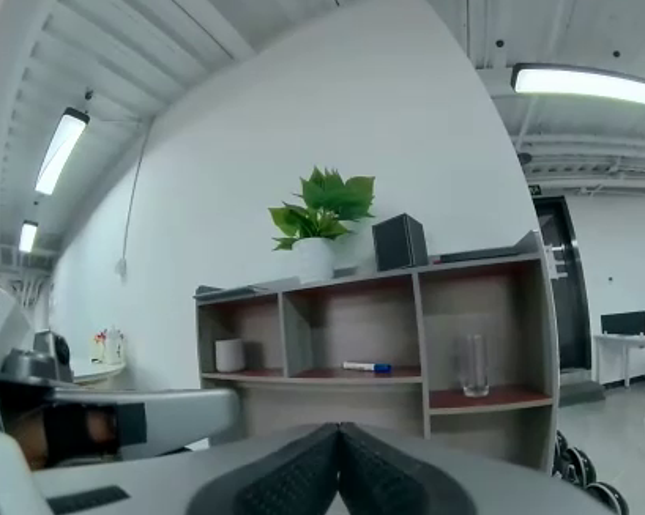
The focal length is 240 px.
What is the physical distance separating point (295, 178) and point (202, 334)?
22.58 inches

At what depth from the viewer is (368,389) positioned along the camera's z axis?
528 millimetres

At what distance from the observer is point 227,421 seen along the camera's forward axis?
0.359 feet

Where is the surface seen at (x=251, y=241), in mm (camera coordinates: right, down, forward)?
(-243, -58, 815)

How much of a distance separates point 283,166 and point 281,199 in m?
0.133

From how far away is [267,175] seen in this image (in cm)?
85.9

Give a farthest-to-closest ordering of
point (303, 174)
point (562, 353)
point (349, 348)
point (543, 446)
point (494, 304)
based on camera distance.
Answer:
point (562, 353) > point (303, 174) > point (349, 348) > point (494, 304) > point (543, 446)

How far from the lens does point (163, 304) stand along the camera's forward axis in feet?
3.247

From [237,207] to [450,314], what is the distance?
799 mm

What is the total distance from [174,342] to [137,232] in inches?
31.00

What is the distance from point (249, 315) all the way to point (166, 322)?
52.3cm

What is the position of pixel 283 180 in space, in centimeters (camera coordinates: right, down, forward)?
(-13.5, -26.6, 82.0)

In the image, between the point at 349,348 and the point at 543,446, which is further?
the point at 349,348

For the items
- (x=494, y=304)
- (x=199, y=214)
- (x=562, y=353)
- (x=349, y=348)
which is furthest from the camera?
(x=562, y=353)

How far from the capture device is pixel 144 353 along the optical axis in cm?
100.7

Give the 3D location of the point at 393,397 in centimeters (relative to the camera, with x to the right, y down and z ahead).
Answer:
(17.4, 34.2, 49.8)

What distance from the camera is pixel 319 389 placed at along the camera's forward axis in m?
0.582

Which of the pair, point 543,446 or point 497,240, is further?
point 497,240

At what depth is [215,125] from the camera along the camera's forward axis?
3.720 ft

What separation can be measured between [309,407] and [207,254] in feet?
2.248

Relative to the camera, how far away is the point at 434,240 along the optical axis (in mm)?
562

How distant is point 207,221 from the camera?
95.3cm

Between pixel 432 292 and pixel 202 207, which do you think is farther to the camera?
pixel 202 207
